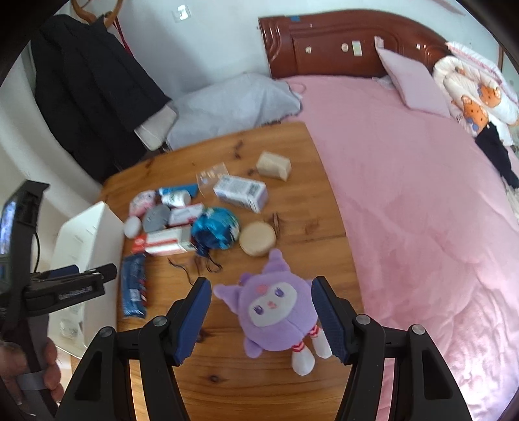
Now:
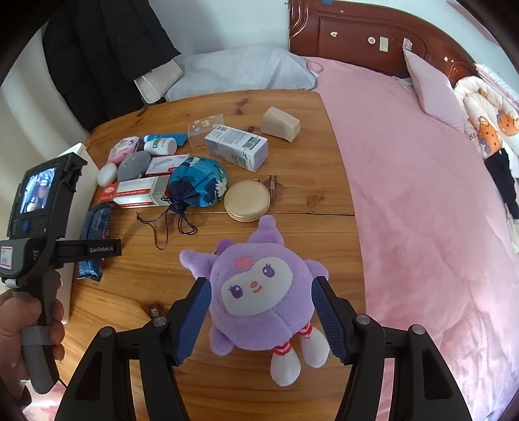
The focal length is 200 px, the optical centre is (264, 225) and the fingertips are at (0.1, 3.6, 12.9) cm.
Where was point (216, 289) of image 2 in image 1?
[244, 310]
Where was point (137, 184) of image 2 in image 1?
[164, 235]
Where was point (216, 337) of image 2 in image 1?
[249, 345]
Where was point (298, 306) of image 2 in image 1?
[305, 315]
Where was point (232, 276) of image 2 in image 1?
[254, 299]
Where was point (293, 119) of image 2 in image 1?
[284, 161]
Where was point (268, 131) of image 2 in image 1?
[265, 174]
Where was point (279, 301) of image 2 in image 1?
[289, 312]
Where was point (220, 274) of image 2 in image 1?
[246, 299]
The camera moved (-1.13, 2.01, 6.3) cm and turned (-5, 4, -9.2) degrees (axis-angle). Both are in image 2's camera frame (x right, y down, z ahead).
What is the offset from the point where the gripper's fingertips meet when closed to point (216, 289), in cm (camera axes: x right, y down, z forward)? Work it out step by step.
Same point in image 1: (244, 310)
Lens distortion: small
Without the rotation = (244, 310) rotated by (5, -4, 9.2) degrees = (219, 286)
Shift in x = 219 - 216 = 3 px, too small to triangulate
Estimated depth ≈ 14.6 cm
Right of the camera ≈ -3.7 cm
Down from the camera ≈ 4.9 cm
From the fingertips = (right, down, depth) - fingertips = (-3.7, 4.9, 14.6) - (0.1, 3.6, 12.9) = (-3.8, 1.3, 1.7) cm
Is that point where the fingertips would close? maybe
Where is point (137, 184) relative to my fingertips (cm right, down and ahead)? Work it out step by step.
Same point in image 1: (164, 235)
Lens distortion: too large to triangulate
Estimated depth ≈ 23.8 cm
Right of the camera ≈ -18.0 cm
Down from the camera ≈ -5.8 cm
From the fingertips = (right, down, depth) - fingertips = (-18.0, -5.8, 23.8) - (0.1, 3.6, 12.9) = (-18.1, -9.4, 10.9) cm
Is that point where the fingertips would close? no
